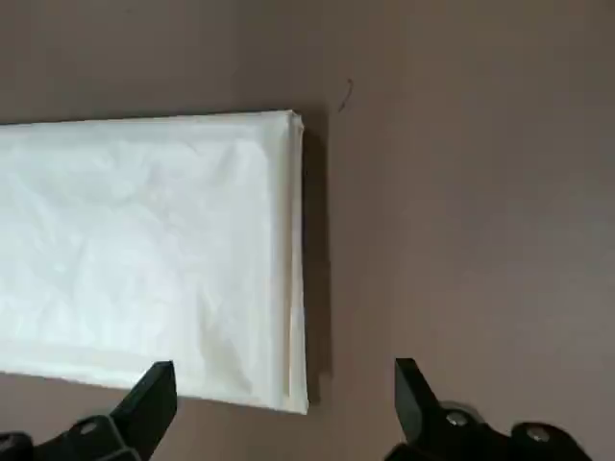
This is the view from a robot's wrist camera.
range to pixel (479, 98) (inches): 9.1
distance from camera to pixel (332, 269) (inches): 11.0
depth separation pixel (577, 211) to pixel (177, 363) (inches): 3.4
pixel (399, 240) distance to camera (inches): 10.3
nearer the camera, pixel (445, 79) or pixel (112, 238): pixel (445, 79)
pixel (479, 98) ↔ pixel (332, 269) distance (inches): 5.9
